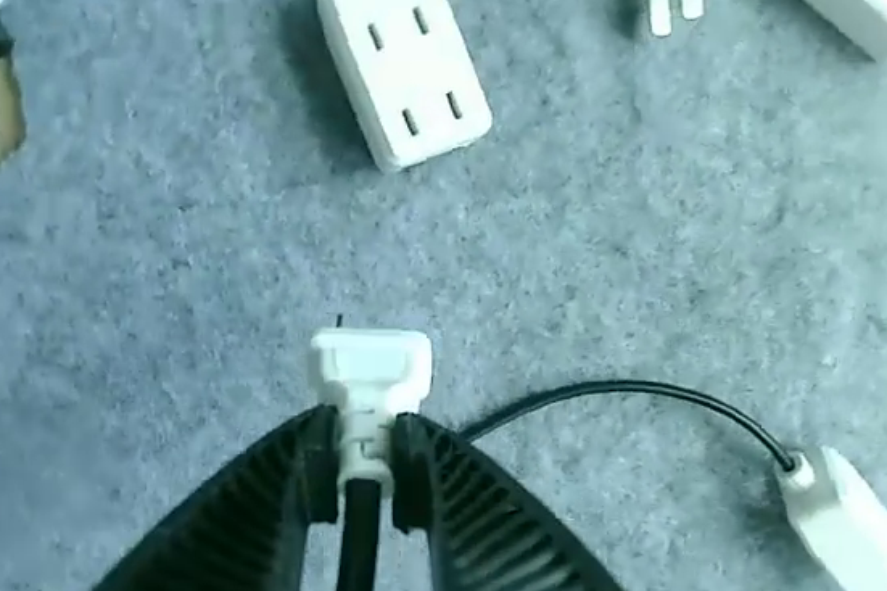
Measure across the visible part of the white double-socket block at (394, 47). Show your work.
Actual size ≈ 3.1 cm
Edges: (338, 70), (457, 22)
Size in pixels = √((457 − 338)² + (70 − 22)²) = 128 px
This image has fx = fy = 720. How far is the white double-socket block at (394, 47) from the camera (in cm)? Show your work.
Distance from the camera = focal length × actual size ÷ size in pixels = 720 × 3.1 ÷ 128 = 17.4 cm
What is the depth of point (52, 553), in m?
0.189
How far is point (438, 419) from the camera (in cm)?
20.8
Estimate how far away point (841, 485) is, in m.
0.213
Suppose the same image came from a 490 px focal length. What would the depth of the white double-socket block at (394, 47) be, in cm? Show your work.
Distance from the camera = focal length × actual size ÷ size in pixels = 490 × 3.1 ÷ 128 = 11.9 cm
